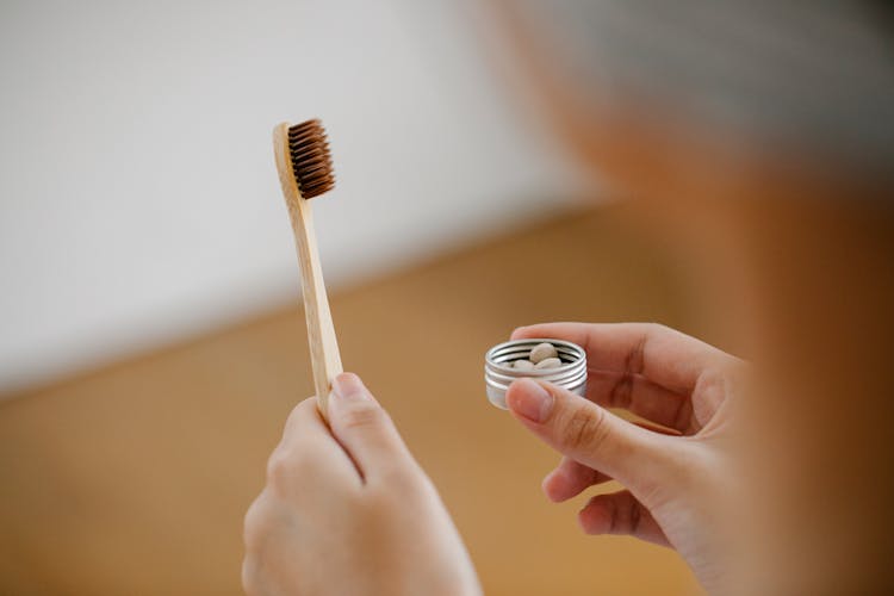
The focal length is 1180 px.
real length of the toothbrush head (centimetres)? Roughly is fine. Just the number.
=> 3
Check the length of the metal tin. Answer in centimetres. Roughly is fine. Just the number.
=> 4
